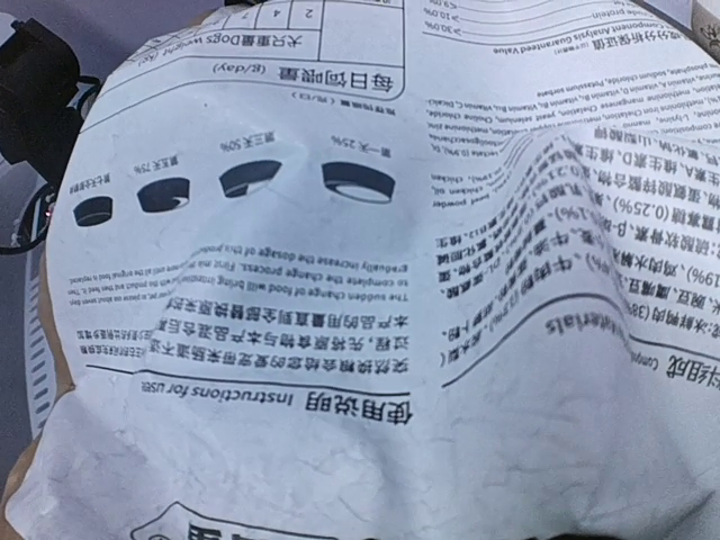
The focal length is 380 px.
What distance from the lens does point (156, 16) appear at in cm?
36.1

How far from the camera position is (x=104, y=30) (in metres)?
0.343

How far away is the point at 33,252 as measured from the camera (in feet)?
0.844

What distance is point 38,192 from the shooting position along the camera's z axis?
299mm

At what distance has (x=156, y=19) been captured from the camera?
36.5 cm
